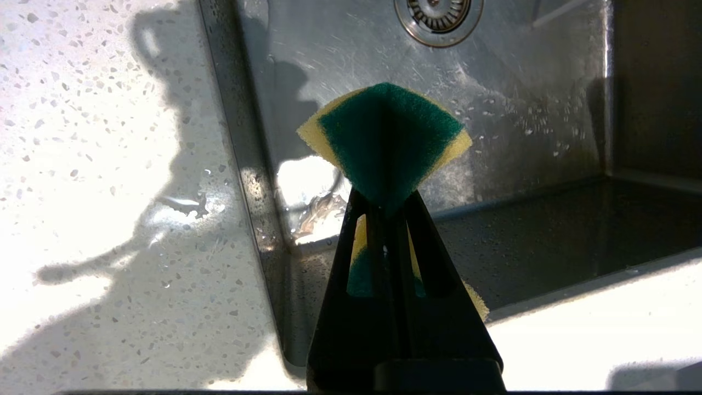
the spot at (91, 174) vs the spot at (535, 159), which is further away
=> the spot at (535, 159)
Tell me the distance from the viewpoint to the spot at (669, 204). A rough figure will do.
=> around 40 cm
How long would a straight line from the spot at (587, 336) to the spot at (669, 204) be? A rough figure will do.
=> around 23 cm
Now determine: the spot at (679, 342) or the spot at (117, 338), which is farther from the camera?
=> the spot at (679, 342)
